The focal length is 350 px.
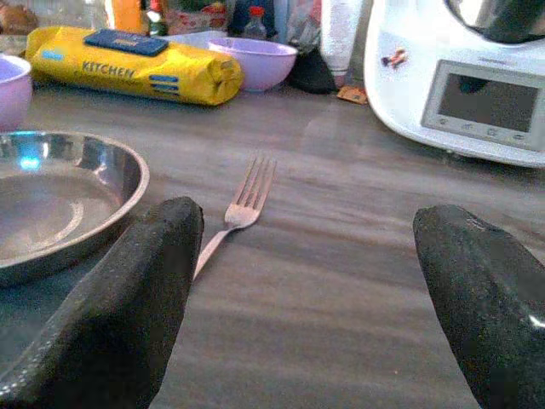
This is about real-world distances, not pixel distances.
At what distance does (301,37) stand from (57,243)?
1.756 ft

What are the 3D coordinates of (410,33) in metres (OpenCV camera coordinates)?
(0.159, -0.190, 0.398)

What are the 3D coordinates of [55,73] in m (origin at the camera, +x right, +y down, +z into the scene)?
(-0.258, -0.149, 0.412)

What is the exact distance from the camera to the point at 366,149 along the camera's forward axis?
38.3 centimetres

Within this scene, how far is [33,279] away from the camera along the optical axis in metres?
0.174

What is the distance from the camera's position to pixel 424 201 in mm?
295

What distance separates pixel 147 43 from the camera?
1.439 ft

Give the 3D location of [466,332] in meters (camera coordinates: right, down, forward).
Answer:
(0.041, 0.028, 0.072)

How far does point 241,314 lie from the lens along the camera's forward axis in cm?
17.2

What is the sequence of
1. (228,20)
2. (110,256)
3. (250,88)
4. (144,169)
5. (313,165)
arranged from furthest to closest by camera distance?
(228,20) → (250,88) → (313,165) → (144,169) → (110,256)

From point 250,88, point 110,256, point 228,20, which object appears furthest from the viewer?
point 228,20

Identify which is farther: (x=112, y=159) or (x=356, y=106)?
(x=356, y=106)

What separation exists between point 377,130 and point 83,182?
0.341 metres

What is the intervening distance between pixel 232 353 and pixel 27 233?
0.144m

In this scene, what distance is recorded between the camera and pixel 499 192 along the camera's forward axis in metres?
0.327

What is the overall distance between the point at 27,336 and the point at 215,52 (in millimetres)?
391

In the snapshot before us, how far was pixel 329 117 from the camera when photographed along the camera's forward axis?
0.466 metres

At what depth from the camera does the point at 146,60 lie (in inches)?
16.13

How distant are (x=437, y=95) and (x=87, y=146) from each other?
1.131 feet

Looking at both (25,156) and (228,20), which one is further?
(228,20)

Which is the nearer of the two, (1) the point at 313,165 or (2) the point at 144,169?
(2) the point at 144,169

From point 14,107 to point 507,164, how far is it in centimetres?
47.5

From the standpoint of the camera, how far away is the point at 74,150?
0.826ft
